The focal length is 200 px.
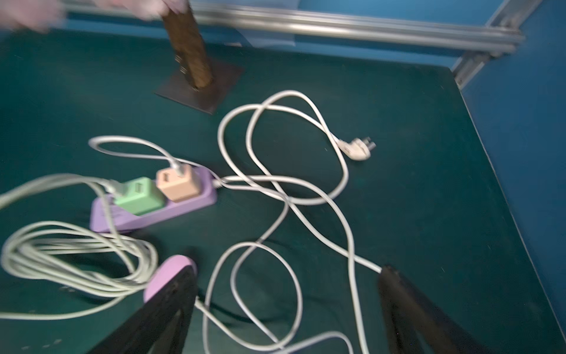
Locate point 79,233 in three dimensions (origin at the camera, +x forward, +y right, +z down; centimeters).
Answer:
(27.8, -28.5, 8.8)

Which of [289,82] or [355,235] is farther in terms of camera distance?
[289,82]

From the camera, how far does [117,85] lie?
45.7cm

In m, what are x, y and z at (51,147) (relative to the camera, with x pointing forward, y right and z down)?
(0.372, -0.435, -0.031)

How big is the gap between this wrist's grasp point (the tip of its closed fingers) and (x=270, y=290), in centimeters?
20.3

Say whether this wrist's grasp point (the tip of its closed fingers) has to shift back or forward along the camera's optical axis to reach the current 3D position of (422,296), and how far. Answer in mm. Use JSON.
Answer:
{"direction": "back", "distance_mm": 20}

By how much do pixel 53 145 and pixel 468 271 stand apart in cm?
72.9

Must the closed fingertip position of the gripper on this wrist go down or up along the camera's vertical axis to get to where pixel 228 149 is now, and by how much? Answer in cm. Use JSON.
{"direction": "up", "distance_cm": 8.0}

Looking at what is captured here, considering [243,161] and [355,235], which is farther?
[243,161]

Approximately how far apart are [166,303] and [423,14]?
0.569 meters

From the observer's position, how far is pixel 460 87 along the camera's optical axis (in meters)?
0.466

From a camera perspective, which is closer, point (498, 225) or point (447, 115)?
point (498, 225)

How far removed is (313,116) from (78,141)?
0.462 m

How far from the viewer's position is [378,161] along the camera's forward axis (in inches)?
14.54

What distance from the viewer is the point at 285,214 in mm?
316

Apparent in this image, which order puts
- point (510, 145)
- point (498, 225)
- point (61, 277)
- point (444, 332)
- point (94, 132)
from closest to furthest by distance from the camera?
1. point (444, 332)
2. point (61, 277)
3. point (498, 225)
4. point (510, 145)
5. point (94, 132)

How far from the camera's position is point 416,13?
15.80 inches

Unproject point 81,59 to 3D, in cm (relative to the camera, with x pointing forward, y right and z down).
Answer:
(50.3, -51.5, -25.2)

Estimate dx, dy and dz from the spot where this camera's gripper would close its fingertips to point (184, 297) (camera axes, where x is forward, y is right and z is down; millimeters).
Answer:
(-6, -49, 4)

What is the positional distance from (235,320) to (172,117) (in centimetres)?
36.2

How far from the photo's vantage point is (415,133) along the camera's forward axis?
0.404 meters

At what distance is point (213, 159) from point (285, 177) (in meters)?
0.140

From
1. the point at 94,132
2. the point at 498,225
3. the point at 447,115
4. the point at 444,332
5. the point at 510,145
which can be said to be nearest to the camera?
the point at 444,332

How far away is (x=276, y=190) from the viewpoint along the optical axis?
0.334m

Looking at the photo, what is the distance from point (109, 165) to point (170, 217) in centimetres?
16.4

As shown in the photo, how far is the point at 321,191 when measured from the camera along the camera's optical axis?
0.321 meters

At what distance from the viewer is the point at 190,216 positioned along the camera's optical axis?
31.3 centimetres
